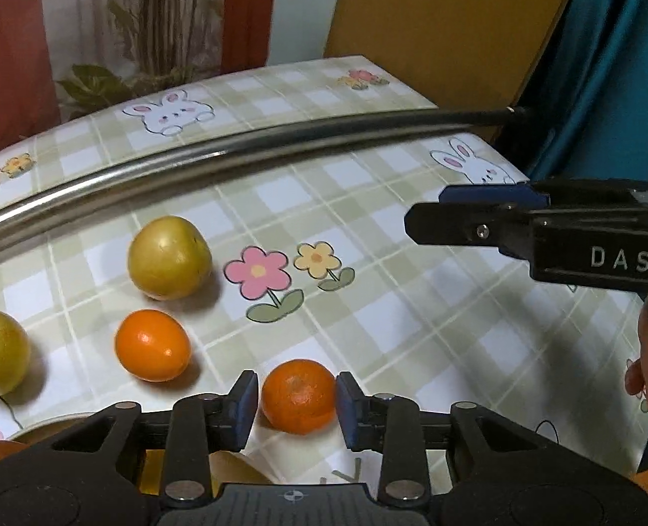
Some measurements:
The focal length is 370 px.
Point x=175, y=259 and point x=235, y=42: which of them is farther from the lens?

point x=235, y=42

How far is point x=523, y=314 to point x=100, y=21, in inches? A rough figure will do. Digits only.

25

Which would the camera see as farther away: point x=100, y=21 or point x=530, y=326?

point x=100, y=21

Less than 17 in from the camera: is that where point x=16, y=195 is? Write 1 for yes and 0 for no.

1

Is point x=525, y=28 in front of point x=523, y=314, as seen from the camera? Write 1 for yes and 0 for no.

0

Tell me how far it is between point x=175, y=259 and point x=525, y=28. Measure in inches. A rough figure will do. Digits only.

23

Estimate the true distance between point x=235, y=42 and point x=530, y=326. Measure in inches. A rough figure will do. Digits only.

26

